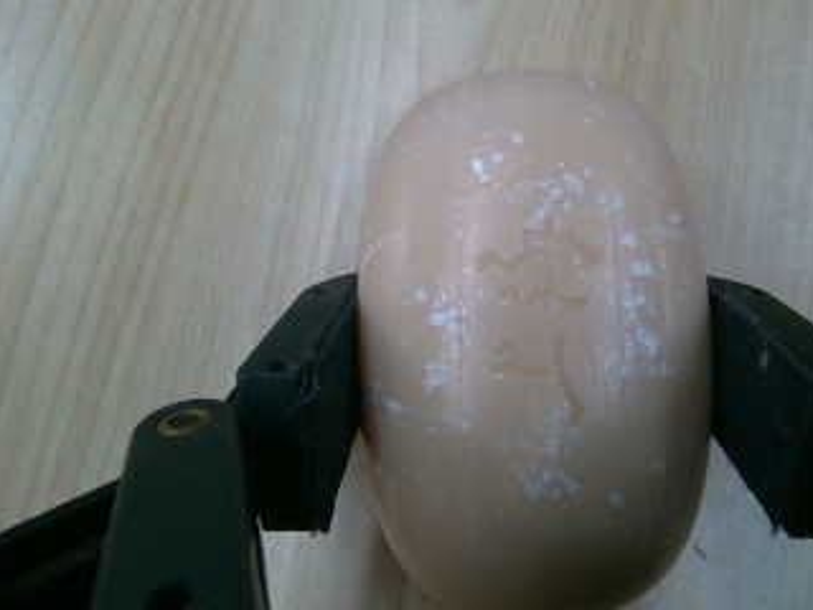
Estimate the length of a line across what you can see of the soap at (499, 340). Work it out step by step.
Real size ≈ 4.8 cm
Opposite edges: (359, 340), (710, 340)
Apparent size = 710 − 359 = 351 px
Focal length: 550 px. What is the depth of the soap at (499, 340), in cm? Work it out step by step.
Distance = focal length × real size ÷ apparent size = 550 × 4.8 ÷ 351 = 7.5 cm
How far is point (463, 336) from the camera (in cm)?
6.9
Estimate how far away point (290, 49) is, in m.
0.117
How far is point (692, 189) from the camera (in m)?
0.112
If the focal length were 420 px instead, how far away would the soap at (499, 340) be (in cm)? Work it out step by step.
Distance = focal length × real size ÷ apparent size = 420 × 4.8 ÷ 351 = 5.7 cm
